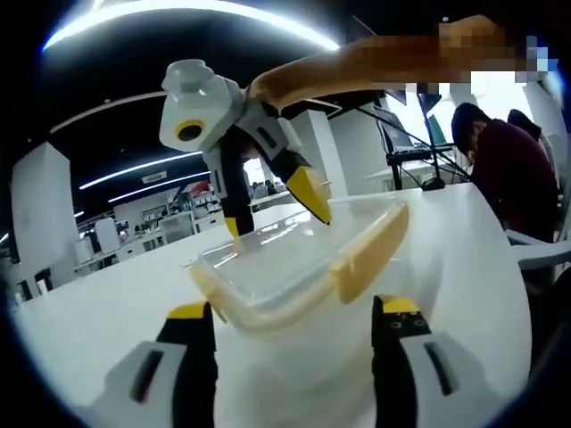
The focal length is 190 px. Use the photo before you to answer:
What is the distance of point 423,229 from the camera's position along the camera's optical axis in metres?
0.260

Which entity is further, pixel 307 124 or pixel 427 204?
pixel 307 124

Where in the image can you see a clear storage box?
(285,268)

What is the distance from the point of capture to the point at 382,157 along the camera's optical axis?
434.6 cm

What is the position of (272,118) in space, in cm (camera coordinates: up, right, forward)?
(8.4, -1.5, 15.2)

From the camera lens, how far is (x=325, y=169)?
14.187 ft

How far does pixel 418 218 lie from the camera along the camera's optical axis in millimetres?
315

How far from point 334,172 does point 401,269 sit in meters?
4.532

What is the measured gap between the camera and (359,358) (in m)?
0.094

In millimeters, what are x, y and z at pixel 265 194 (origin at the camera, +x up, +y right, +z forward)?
(500, -668, 5214)

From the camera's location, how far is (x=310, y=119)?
164.69 inches

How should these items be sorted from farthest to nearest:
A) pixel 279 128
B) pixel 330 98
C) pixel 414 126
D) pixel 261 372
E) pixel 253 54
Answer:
1. pixel 330 98
2. pixel 414 126
3. pixel 253 54
4. pixel 279 128
5. pixel 261 372

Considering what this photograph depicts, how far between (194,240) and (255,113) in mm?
760

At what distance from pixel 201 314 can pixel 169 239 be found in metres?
2.233

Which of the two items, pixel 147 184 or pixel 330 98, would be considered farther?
pixel 147 184

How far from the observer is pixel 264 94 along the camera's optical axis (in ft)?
0.551

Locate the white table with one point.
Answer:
[98, 312]

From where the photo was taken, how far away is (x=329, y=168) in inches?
173.53

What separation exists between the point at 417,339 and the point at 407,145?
3.284 ft

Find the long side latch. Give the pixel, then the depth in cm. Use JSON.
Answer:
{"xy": [371, 249], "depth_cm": 9.8}

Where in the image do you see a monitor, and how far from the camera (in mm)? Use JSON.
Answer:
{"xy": [398, 134], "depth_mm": 770}
